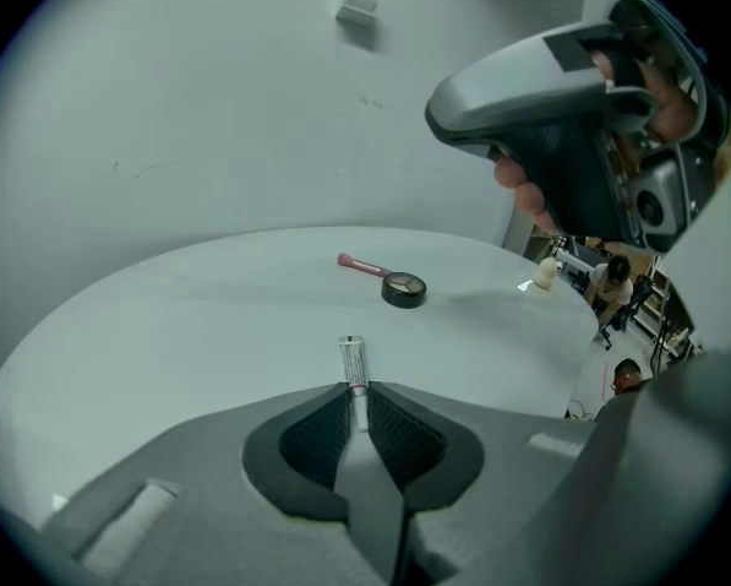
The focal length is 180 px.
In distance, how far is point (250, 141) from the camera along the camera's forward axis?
0.277m

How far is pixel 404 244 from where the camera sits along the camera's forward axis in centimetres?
37.7

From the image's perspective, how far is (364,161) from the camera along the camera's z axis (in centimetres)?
40.6

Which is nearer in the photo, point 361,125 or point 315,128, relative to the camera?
point 315,128

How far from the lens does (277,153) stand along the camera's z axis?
12.41 inches

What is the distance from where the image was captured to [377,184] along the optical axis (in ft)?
1.490

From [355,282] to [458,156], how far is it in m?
0.634

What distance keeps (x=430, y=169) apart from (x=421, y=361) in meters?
0.588

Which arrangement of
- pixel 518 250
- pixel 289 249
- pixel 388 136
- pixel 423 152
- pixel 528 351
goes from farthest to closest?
pixel 518 250 → pixel 423 152 → pixel 388 136 → pixel 289 249 → pixel 528 351

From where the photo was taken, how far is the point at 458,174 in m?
0.554

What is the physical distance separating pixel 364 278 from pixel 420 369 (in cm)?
14.0

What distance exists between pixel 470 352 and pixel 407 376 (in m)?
0.068

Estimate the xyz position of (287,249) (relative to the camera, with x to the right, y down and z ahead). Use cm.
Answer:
(-13.7, -7.6, 30.4)

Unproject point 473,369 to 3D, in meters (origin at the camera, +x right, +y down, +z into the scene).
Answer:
(0.088, 0.063, 0.133)

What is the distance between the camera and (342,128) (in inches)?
13.41

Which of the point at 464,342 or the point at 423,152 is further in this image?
the point at 423,152

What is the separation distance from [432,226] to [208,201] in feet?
2.153

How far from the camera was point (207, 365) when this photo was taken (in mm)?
111

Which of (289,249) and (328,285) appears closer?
(328,285)

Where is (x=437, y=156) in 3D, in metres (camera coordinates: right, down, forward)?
(0.228, -0.430, 0.484)

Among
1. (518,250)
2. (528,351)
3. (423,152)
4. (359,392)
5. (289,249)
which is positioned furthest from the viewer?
(518,250)

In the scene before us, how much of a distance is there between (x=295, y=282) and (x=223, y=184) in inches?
12.16

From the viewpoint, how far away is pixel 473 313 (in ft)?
0.643
